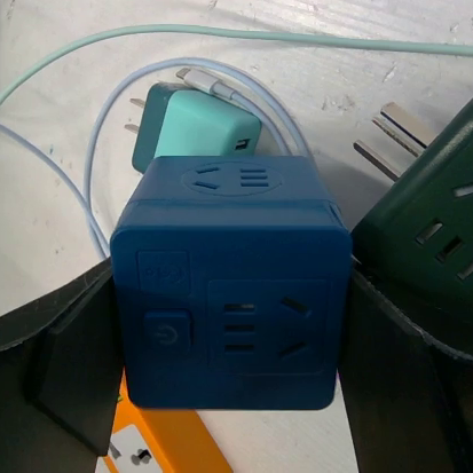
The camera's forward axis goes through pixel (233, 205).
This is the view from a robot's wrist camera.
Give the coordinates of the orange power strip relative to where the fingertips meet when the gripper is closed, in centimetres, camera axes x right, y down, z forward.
(-3.0, 10.0, 7.4)
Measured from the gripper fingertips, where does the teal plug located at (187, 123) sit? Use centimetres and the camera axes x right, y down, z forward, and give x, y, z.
(-1.7, -5.1, 3.3)
